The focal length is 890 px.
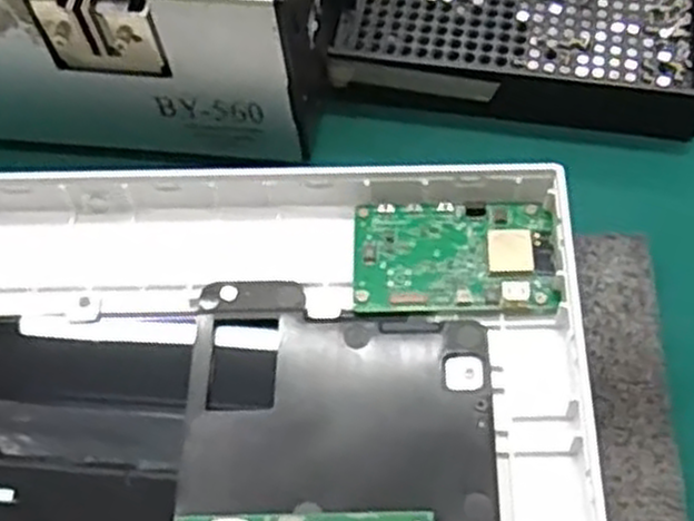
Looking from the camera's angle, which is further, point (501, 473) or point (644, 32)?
point (644, 32)

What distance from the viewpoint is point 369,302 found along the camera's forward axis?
10.88 inches

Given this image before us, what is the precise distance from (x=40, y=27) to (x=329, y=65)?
0.10 meters

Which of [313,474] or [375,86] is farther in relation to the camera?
[375,86]

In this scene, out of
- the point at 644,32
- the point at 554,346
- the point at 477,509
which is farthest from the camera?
the point at 644,32

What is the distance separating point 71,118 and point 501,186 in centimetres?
15.1

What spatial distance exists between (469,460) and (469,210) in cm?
8.5

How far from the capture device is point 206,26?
0.27 meters

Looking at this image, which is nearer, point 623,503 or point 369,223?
point 623,503

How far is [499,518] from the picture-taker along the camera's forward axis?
23.9 centimetres

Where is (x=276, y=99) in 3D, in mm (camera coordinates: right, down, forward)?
(-22, -52, 295)

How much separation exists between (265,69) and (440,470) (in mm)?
134

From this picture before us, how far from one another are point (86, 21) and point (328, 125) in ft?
0.30

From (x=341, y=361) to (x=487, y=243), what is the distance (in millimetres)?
61

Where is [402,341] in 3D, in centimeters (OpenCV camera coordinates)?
(1.7, 2.4, 26.8)

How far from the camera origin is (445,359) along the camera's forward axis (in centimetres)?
26.3

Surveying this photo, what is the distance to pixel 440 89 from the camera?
32.9 centimetres

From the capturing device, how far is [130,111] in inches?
12.29

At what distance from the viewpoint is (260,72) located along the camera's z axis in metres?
0.28

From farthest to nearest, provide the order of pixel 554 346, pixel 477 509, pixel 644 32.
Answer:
pixel 644 32, pixel 554 346, pixel 477 509

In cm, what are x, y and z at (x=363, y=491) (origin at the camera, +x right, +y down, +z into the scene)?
(0.5, 6.3, 24.2)

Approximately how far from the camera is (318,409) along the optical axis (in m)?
0.26

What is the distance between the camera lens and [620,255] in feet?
0.94
